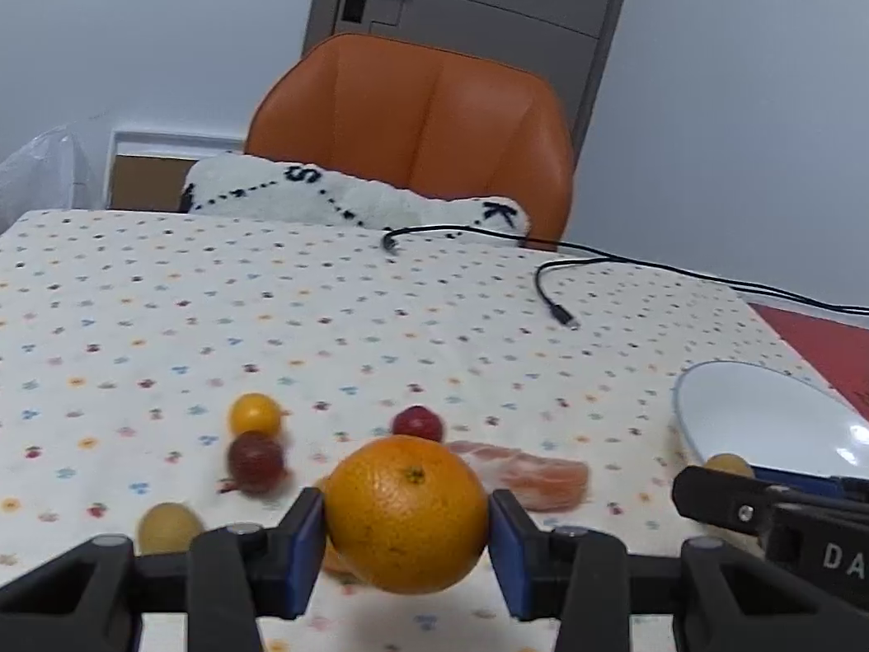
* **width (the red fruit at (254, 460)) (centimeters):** 2.3
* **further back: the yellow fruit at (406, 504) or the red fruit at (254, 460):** red fruit
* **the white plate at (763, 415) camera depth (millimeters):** 357
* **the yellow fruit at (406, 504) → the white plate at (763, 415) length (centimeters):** 32.3
